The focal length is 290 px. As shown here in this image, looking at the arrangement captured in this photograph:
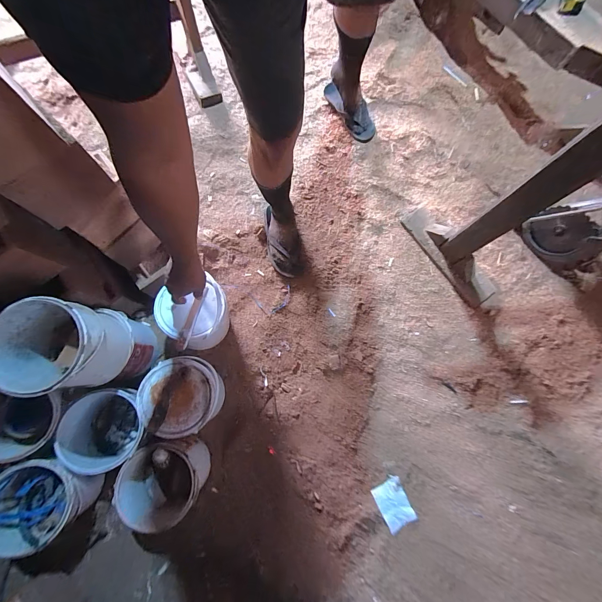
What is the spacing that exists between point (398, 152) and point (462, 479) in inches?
44.97

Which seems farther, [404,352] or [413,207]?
[413,207]

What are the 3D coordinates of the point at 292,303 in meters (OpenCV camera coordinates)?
(-0.028, 0.007, 1.003)

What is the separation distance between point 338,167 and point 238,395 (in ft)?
2.933

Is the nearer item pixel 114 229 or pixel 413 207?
pixel 114 229

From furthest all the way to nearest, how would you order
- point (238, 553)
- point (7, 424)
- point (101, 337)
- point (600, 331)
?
point (600, 331) > point (238, 553) > point (7, 424) > point (101, 337)

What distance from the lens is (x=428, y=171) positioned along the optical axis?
113.3cm

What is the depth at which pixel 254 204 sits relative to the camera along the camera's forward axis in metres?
1.081

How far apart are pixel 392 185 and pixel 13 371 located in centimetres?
120.1

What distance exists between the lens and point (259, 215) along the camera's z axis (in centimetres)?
107.1

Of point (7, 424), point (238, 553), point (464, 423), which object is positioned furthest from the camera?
point (464, 423)

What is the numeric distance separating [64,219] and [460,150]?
51.71 inches

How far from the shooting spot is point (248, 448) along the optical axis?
0.880 m

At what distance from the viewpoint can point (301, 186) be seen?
110.2 cm

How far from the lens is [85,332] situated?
565 mm

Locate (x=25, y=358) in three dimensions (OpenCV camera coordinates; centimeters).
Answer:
(-56.8, 11.9, 60.4)

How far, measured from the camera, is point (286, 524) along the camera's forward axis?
2.708 ft

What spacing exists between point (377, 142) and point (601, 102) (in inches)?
32.57

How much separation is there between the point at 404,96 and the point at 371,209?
49.5cm

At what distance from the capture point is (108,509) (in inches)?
30.51

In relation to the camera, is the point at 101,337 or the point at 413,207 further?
the point at 413,207

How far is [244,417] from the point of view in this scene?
898 millimetres

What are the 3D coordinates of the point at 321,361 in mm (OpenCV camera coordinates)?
(69, 199, 968)
